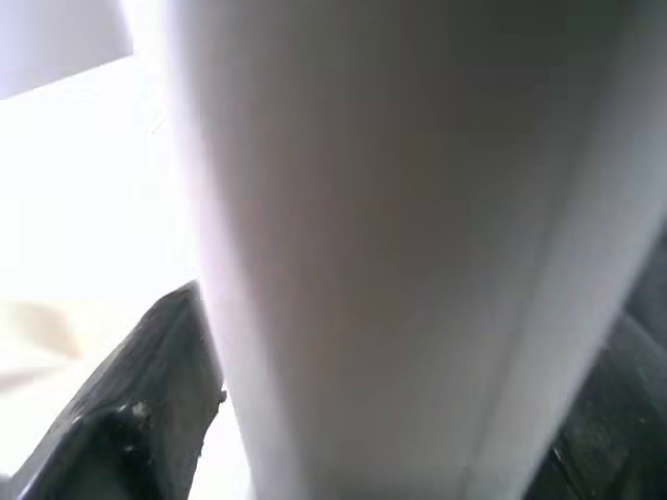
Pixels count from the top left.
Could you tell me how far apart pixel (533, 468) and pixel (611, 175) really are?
4.8 centimeters
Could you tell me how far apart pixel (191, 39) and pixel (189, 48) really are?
0.4 centimeters
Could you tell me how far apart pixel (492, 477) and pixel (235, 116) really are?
7.5 centimeters
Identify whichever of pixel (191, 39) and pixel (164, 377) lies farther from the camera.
pixel (191, 39)
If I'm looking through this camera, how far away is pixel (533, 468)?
6.8 centimeters
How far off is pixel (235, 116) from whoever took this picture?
7.6 centimeters
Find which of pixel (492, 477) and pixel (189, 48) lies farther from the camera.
pixel (189, 48)
